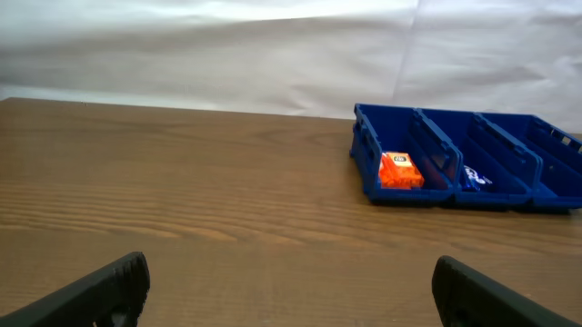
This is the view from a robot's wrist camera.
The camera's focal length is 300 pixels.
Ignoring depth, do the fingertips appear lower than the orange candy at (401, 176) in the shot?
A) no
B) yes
B
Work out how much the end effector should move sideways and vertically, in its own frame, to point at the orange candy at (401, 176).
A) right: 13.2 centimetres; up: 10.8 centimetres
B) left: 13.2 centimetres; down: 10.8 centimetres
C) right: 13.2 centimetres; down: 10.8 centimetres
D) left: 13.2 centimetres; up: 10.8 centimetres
C
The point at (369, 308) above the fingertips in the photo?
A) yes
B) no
B
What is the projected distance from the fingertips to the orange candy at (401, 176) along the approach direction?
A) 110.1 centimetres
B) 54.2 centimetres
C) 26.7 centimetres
C
